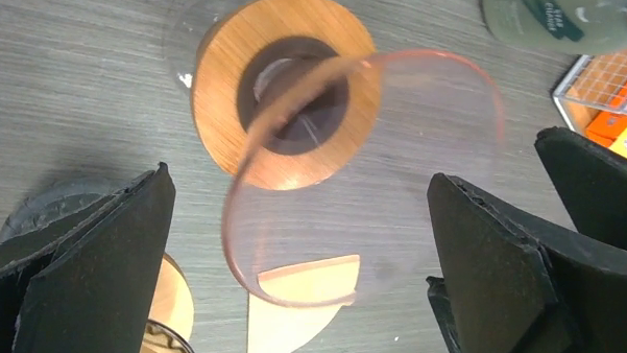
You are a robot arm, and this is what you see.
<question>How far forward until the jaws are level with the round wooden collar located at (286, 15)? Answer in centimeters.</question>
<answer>Approx. 9.1 cm</answer>
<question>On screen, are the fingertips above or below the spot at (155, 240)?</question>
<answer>Above</answer>
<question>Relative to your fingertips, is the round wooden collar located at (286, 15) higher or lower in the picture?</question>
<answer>Higher</answer>
